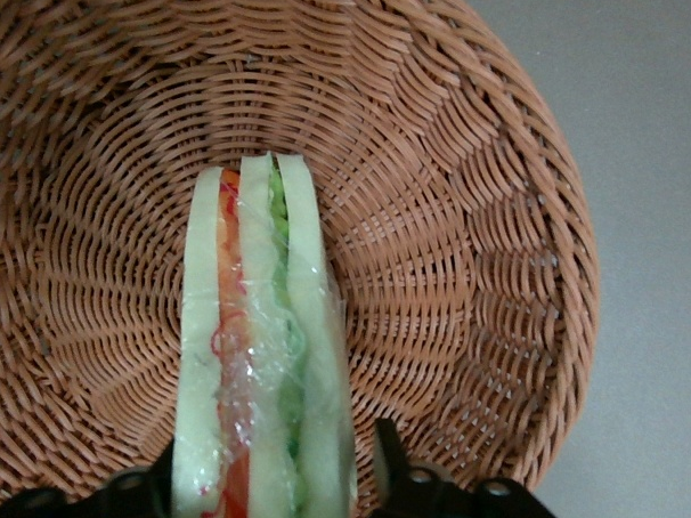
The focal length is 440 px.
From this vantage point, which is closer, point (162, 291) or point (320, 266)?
point (320, 266)

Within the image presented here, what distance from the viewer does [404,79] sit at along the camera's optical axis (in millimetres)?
171

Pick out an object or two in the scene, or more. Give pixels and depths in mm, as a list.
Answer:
- sandwich [260, 357]: 128 mm
- reddish-brown wicker basket [460, 209]: 190 mm

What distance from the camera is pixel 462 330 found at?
0.206 metres

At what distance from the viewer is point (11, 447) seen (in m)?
0.205

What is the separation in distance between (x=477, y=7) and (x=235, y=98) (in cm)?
11.1

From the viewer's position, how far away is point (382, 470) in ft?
0.424

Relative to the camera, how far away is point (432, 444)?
21.3cm

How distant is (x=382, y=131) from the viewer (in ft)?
0.608

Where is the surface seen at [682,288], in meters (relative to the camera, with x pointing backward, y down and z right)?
(-0.216, 0.014, 0.166)

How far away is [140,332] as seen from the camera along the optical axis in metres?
0.216

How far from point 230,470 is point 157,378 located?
4.90 inches

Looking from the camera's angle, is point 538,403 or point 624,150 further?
point 624,150

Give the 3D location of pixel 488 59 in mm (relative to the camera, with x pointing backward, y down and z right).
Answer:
(-151, -68, 49)

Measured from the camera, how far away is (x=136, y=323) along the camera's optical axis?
0.215 metres

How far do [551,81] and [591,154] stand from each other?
38mm

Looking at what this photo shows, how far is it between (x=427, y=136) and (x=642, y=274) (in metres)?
0.131
